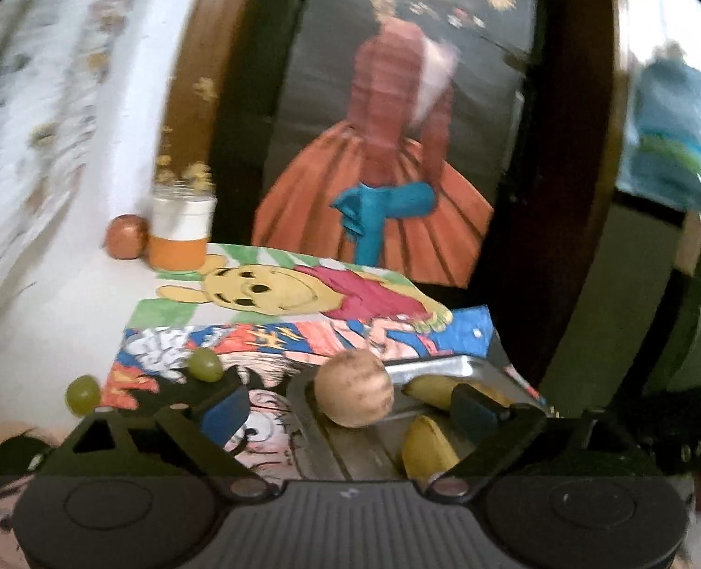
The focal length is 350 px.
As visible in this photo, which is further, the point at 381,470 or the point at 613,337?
the point at 613,337

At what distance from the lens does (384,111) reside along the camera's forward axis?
0.72 m

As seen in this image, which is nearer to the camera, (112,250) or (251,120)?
(112,250)

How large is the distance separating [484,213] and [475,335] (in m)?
0.64

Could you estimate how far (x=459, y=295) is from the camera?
980 millimetres

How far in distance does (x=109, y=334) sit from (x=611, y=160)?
1.03 meters

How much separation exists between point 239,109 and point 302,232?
315mm

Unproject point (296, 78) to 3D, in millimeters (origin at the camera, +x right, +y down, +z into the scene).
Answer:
(-114, -442, 636)

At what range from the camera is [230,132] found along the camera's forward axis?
645mm

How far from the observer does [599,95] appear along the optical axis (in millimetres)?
622

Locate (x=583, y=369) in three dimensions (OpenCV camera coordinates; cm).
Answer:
(57.7, 20.3, 69.4)

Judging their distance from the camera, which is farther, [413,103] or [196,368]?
[413,103]

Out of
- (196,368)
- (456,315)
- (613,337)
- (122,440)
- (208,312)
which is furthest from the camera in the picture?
(613,337)

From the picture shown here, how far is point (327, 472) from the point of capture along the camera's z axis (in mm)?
174

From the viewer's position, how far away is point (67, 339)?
0.22 m

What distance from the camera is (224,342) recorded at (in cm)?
27.8

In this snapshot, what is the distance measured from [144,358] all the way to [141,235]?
0.792ft

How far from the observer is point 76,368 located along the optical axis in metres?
0.20

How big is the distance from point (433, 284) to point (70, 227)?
2.780ft

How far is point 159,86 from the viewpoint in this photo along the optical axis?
0.40 metres

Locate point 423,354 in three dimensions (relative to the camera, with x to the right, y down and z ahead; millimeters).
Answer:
(71, 68, 327)

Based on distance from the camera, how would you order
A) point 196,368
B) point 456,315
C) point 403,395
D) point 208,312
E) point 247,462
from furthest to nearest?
point 456,315
point 208,312
point 403,395
point 196,368
point 247,462

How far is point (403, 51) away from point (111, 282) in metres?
0.75
